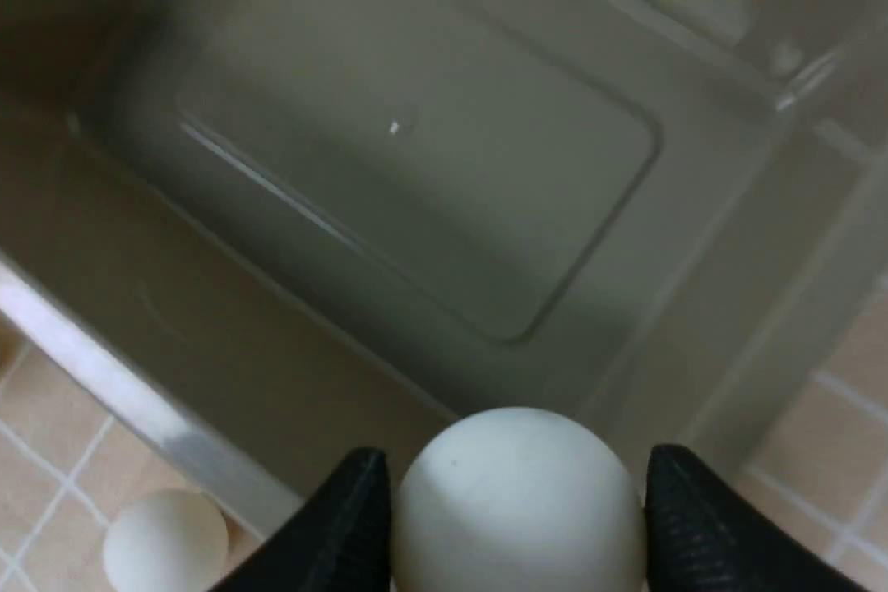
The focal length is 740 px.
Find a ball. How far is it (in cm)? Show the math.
Location: (518, 516)
Edge pixels: (396, 499), (639, 499)
Apparent span = 639 - 396 = 243 px
Physical span ~ 3.4 cm
Distance from the camera = focal length * physical span / apparent span = 740 * 3.4 / 243 = 10.4 cm
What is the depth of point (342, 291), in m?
0.271
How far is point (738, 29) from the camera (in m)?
0.253
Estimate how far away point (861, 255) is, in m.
0.158
